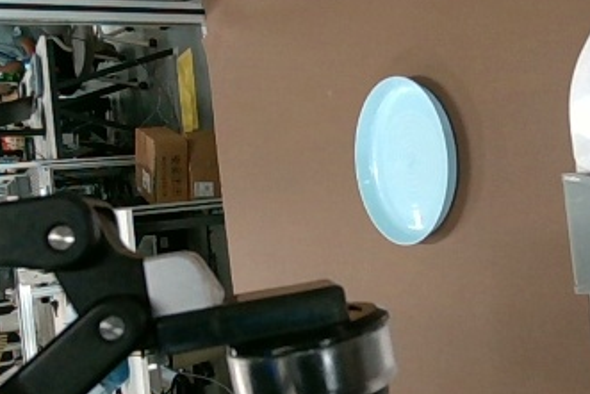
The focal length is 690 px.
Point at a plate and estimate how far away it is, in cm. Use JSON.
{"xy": [403, 138], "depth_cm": 77.2}
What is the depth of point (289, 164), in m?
1.066
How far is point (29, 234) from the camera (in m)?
0.127
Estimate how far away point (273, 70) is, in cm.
108.6
